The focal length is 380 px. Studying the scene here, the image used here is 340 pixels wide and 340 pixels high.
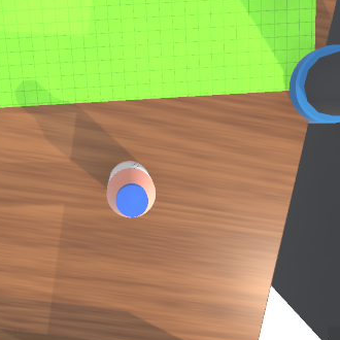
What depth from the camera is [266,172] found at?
1.632 ft

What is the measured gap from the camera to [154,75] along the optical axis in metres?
0.465

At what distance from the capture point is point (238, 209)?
0.499 m

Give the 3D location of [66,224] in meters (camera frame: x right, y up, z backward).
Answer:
(-0.132, -0.069, -0.473)

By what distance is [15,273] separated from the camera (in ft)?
1.547

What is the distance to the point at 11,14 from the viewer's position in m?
0.436

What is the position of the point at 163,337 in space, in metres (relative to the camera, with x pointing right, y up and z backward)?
(-0.010, -0.226, -0.507)

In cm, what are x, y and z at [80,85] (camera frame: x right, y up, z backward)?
(-10.9, 10.0, -45.5)

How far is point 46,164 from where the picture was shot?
461 millimetres

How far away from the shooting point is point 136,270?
0.492 meters

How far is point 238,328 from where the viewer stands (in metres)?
0.519

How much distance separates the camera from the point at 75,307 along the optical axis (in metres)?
0.487
